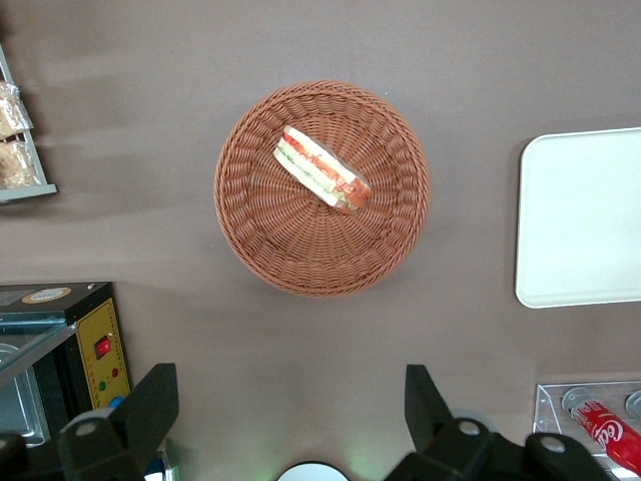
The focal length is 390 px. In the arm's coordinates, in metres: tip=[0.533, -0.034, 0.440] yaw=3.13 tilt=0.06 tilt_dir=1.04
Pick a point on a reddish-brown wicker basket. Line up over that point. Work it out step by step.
Reddish-brown wicker basket: at (310, 250)
Spot straight below the gripper: (321, 218)
Offset right in the image ≈ -0.016 m
Offset up in the image ≈ -0.048 m
Image right, in the arm's axes = (cos(yaw), sin(yaw)) = (cos(3.13), sin(3.13)) = (-1.000, 0.012)
Image up, in the arm's axes = (-sin(yaw), cos(yaw)) = (-0.012, -1.000)
Move = offset right × image right + offset up × image up = -0.016 × (-1.000, 0.012) + (-0.048) × (-0.012, -1.000) = (0.017, 0.048) m
Goal = tip + move = (0.533, -0.034) + (0.017, 0.048) = (0.550, 0.014) m
Distance to move = √(0.017² + 0.048²) = 0.051 m
Already lined up (within 0.02 m)? 0.051 ≥ 0.02, so no
